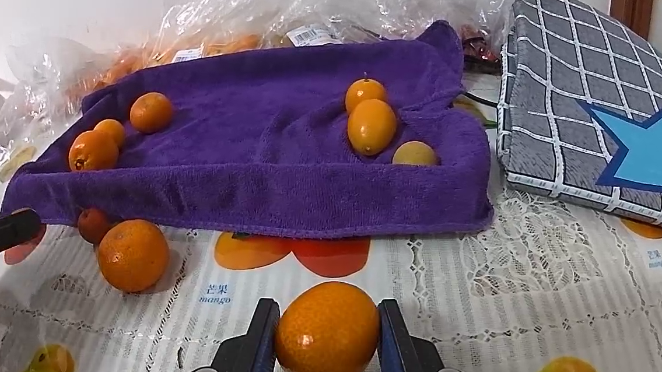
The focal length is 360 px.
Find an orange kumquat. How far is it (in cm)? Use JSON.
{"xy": [328, 335], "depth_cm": 9.9}
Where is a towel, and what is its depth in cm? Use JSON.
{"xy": [262, 182], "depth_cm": 17.8}
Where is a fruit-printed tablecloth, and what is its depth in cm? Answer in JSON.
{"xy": [525, 288], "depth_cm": 15.1}
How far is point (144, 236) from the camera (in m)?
0.169
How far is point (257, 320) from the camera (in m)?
0.102
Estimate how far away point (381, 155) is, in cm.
22.3
